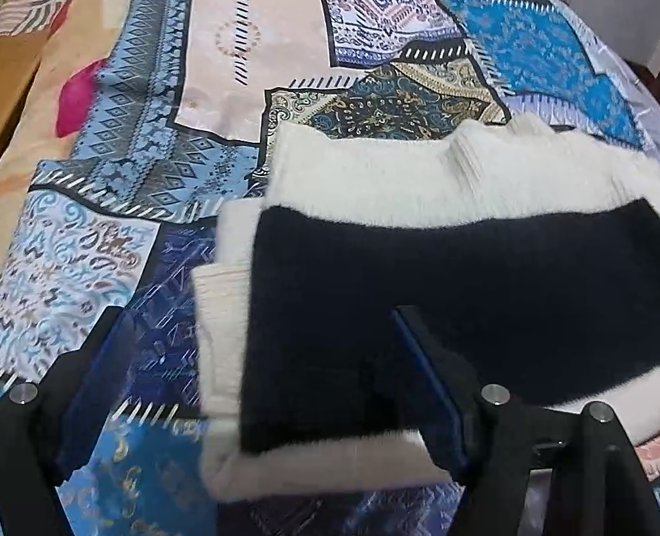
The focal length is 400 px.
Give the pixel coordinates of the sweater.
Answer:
(486, 283)

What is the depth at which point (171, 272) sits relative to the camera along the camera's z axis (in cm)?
23.9

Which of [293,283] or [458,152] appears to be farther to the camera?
[458,152]

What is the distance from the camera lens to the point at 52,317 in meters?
0.201

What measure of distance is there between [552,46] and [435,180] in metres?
0.437

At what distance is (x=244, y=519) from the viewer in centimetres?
15.6

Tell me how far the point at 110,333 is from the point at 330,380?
8.1 cm

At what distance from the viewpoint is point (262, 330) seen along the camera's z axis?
0.157 m

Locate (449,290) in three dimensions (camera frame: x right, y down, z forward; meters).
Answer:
(0.054, 0.011, 0.176)

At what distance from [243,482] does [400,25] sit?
49.4 centimetres

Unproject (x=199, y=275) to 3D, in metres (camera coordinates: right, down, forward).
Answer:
(-0.058, 0.004, 0.175)

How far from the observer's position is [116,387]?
89 mm

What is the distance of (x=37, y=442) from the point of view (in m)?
0.058

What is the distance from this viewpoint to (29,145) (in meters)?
0.299

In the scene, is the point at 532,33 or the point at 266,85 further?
the point at 532,33

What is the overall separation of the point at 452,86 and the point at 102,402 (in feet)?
1.311

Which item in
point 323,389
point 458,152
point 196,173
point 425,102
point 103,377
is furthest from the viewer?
point 425,102

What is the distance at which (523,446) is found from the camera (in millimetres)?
67
